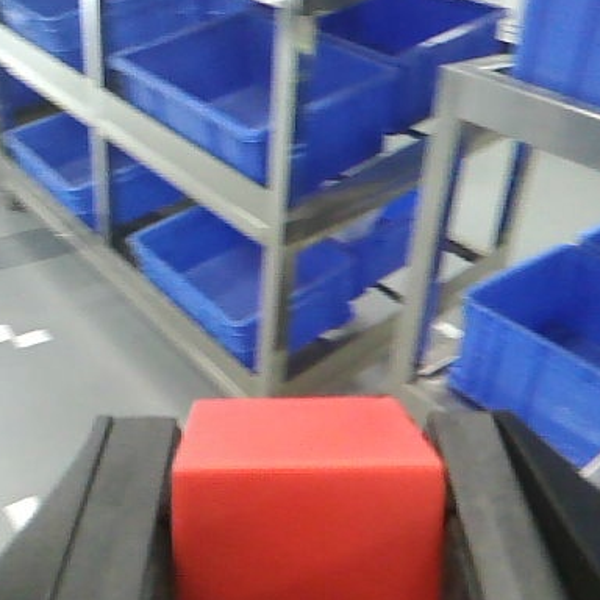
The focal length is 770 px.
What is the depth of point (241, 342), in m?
1.503
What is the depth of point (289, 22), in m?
1.128
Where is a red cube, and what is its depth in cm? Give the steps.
Pixel: (308, 500)
Edge pixels: (172, 526), (441, 526)
Size in the image = 441 - 172 = 269 px
Actual size ≈ 3.3 cm
Depth = focal length * actual size / size in the image = 770 * 3.3 / 269 = 9.4 cm
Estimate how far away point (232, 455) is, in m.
0.095
